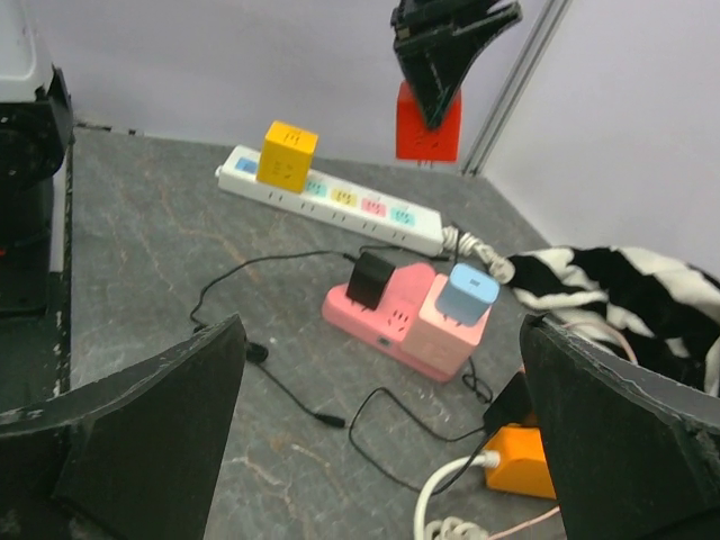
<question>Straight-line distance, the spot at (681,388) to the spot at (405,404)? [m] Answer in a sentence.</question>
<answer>The distance of the spot at (681,388) from the spot at (405,404) is about 0.379 m.</answer>
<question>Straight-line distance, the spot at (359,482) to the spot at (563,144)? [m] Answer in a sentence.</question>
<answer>The distance of the spot at (359,482) from the spot at (563,144) is about 0.698 m.</answer>
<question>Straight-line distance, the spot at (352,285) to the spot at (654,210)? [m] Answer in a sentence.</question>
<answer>The distance of the spot at (352,285) from the spot at (654,210) is about 0.509 m.</answer>
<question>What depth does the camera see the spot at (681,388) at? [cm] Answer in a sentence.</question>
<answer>The estimated depth of the spot at (681,388) from the camera is 8.7 cm.</answer>
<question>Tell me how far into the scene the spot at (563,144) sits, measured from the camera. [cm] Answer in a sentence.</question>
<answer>The depth of the spot at (563,144) is 83.5 cm.</answer>
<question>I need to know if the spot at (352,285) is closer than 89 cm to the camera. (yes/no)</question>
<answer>yes</answer>
